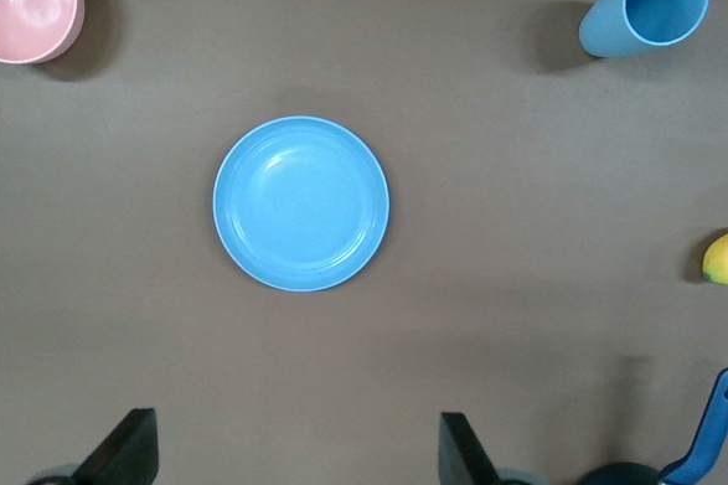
I need to line up with the blue plate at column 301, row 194. How far sideways? Use a full sentence. Answer: The lateral offset of the blue plate from the gripper fingertips is 0.023 m left.
How far forward is the blue plate, measured from the fingertips along where the gripper points? Use a full sentence. Answer: Counting only the direction the gripper points, the blue plate is ahead of the jaw tips by 0.406 m.
Before grasping, in my camera's picture, do I need to go up or down to point straight at the blue plate? Use a full sentence. Answer: In the camera picture, the jaws need to travel toward the blue plate by going up.
